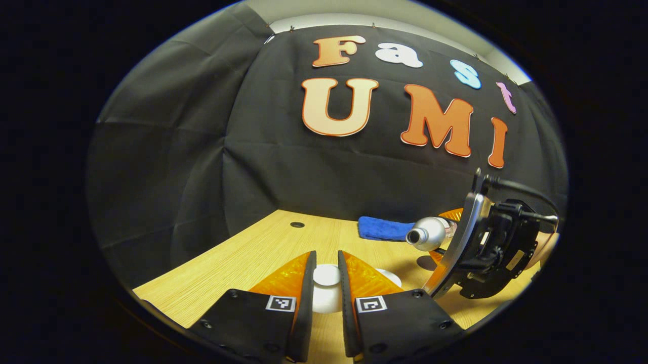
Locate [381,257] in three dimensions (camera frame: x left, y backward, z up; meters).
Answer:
(-0.167, -0.412, -0.235)

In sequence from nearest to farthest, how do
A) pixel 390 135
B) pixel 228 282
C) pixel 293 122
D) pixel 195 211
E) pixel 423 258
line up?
pixel 228 282
pixel 423 258
pixel 195 211
pixel 390 135
pixel 293 122

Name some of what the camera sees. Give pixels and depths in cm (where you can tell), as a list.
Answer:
- bottle [428,233]
- white teacup lid [326,283]: 9.6 cm
- folded blue cloth [382,228]: 59.1 cm
- table [253,253]: 34.5 cm

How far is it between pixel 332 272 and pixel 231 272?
0.860ft

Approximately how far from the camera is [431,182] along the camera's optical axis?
58.7cm

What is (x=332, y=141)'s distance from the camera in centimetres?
63.8

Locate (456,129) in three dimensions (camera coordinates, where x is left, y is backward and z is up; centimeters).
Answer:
(-58.0, -48.9, 28.2)

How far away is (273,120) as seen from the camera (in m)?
0.644

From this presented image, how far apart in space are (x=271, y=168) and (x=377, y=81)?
25.47 inches

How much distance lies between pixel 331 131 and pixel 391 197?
1.316 ft

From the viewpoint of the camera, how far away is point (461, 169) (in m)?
0.525

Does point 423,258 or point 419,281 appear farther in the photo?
point 423,258

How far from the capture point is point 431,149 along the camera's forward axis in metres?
0.552

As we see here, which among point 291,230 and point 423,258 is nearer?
point 423,258

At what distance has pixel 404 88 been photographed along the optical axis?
51.7 centimetres

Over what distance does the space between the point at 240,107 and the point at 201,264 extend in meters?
0.708

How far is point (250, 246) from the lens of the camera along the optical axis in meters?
0.374

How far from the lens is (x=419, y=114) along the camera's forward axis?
0.521m
